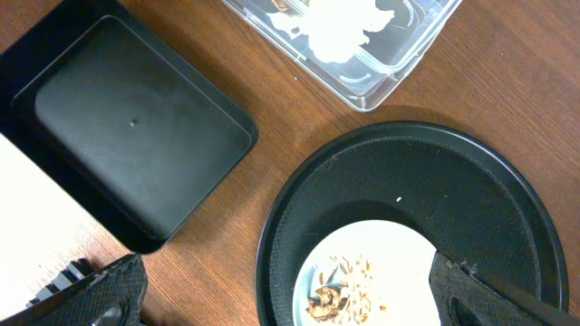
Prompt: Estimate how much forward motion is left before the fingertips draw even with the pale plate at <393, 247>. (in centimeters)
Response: 19.7 centimeters

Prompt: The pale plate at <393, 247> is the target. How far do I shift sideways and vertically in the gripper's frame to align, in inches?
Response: Right: 4.8 inches and down: 6.7 inches

